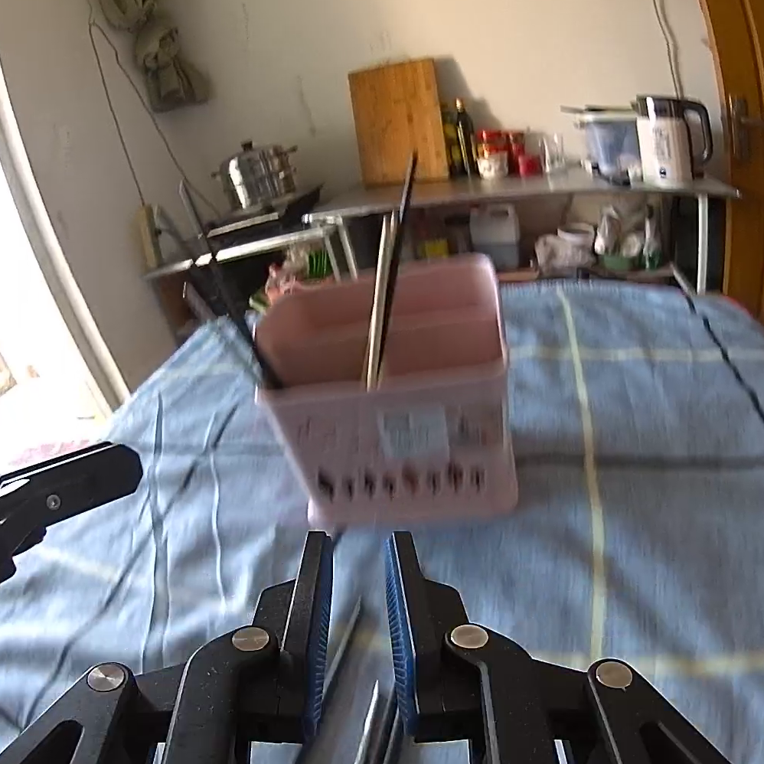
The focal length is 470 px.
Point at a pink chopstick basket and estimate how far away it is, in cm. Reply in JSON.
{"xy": [419, 448], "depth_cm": 27.4}
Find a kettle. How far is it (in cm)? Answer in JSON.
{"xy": [665, 141], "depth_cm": 78.6}
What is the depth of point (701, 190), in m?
0.81
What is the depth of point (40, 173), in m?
1.04
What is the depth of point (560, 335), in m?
0.45
